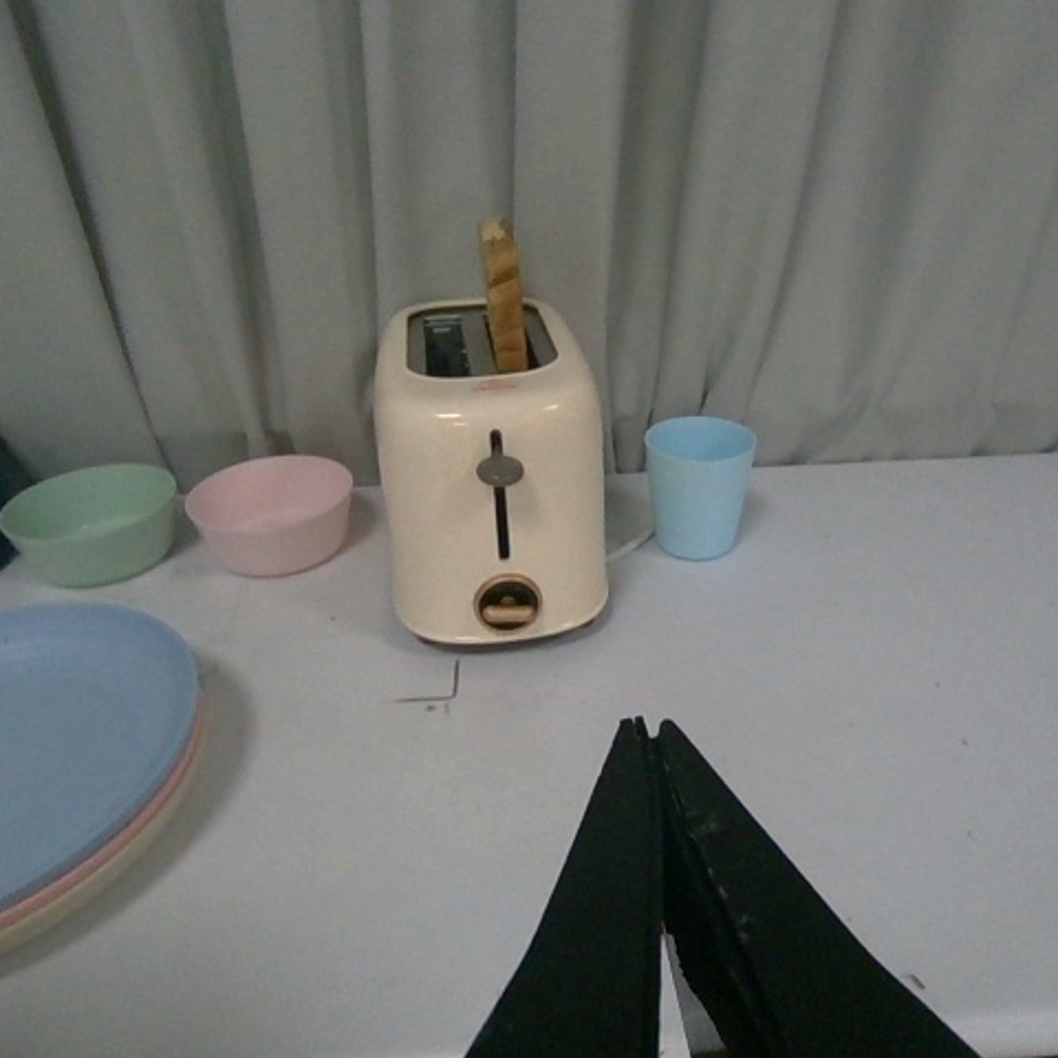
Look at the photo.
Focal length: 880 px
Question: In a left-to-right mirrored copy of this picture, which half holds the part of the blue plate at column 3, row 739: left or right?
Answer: right

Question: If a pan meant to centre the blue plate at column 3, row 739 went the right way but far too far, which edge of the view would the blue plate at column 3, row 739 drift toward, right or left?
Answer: right

